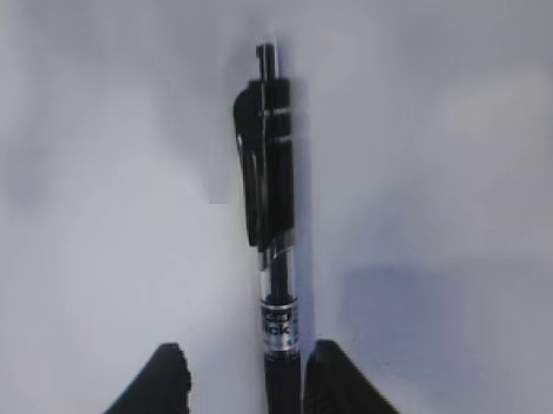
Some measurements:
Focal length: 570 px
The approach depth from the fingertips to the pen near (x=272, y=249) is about 2.0 inches.
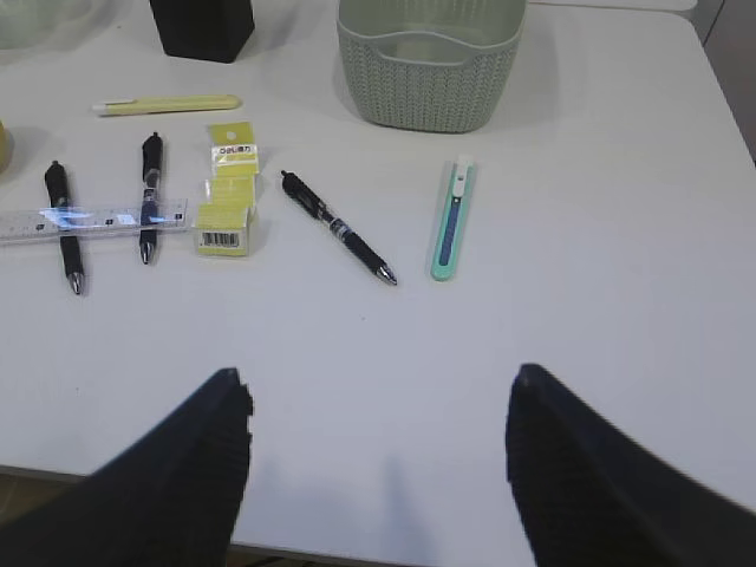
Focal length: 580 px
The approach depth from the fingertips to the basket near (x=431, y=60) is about 14.7 inches.
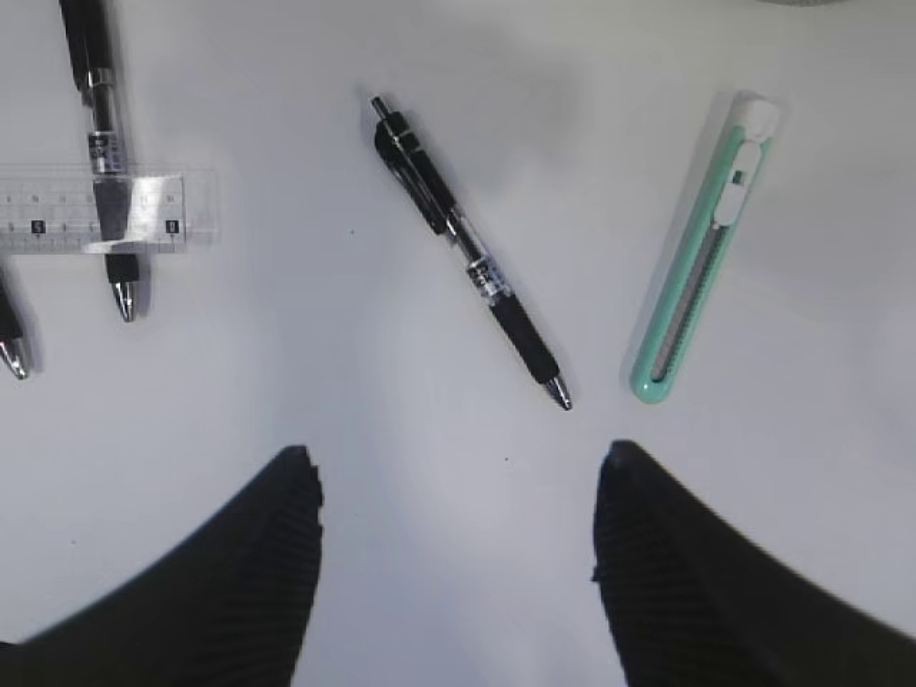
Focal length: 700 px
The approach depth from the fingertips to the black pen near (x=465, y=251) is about 6.5 inches.
